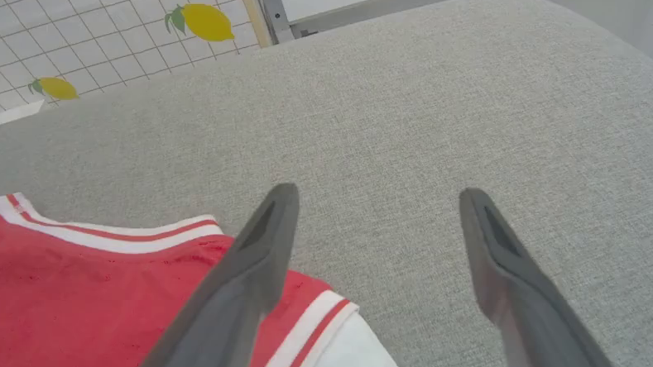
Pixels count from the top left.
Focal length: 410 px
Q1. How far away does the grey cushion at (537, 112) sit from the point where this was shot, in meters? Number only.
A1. 0.261

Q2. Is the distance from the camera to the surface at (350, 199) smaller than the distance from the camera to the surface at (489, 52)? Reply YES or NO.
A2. YES

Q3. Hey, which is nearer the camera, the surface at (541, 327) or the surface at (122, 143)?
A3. surface at (541, 327)

